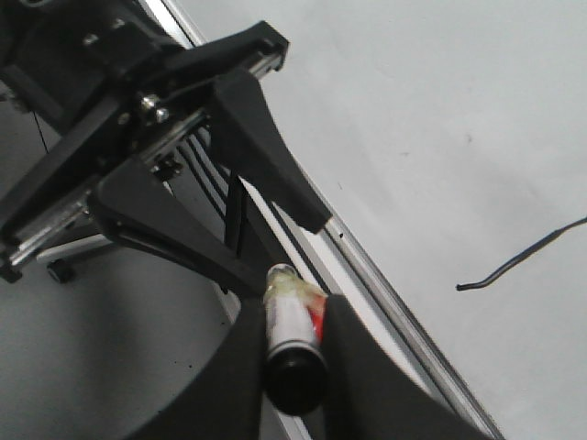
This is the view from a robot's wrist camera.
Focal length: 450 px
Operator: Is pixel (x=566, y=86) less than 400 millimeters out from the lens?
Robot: Yep.
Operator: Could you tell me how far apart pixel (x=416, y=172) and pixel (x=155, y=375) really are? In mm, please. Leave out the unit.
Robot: 969
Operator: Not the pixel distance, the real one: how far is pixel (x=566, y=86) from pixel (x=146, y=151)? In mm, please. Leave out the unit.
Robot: 164
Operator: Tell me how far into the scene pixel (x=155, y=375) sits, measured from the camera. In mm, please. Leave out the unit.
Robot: 1041
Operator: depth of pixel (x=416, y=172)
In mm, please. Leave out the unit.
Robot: 251
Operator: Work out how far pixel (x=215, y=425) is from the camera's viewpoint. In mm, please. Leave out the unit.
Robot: 62
